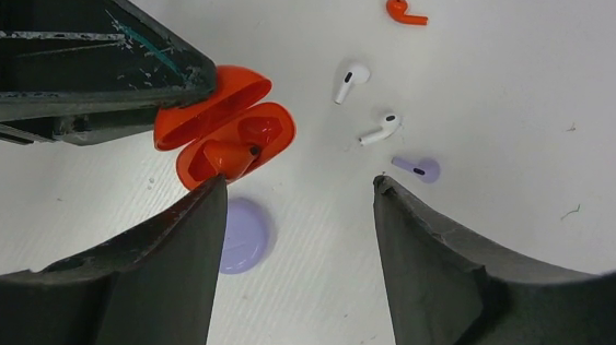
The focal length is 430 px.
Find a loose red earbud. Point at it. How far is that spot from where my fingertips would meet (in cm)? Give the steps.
Where the fingertips would meet: at (299, 183), depth ≈ 14.9 cm
Loose red earbud: at (401, 10), depth ≈ 30.3 cm
Ahead = object depth - fingertip depth = 30.3 - 14.9 = 15.4 cm
Right of the fingertips ≈ 7.0 cm
Down from the fingertips ≈ -10.6 cm
Distance = √(ahead² + right² + down²) = √(15.4² + 7.0² + (-10.6)²) = 20.0 cm
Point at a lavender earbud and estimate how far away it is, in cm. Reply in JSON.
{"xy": [417, 167], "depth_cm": 28.8}
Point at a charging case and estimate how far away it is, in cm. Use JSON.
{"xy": [242, 140], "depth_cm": 15.7}
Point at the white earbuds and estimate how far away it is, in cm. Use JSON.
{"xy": [351, 80], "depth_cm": 29.4}
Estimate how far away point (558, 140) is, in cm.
29.9
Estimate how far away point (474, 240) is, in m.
0.089
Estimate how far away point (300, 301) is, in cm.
29.2
